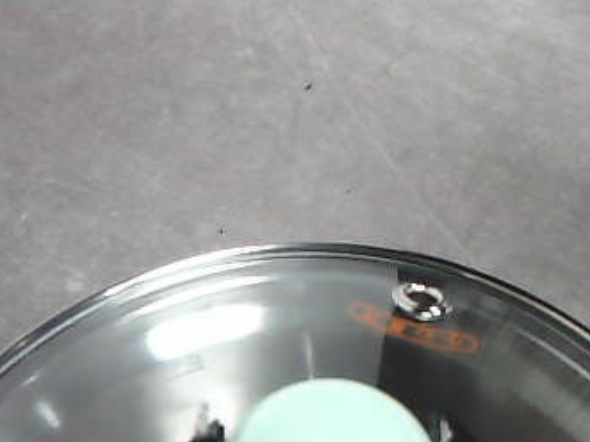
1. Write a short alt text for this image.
Glass lid with a pale green knob
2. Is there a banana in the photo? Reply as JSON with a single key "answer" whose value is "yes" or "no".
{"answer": "no"}
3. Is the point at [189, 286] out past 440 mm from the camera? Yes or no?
No.
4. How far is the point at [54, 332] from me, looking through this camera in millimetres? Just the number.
170
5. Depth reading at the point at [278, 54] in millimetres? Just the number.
494
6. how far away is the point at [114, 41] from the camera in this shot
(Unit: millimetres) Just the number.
497
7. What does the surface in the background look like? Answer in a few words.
plain grey, with small dark specks
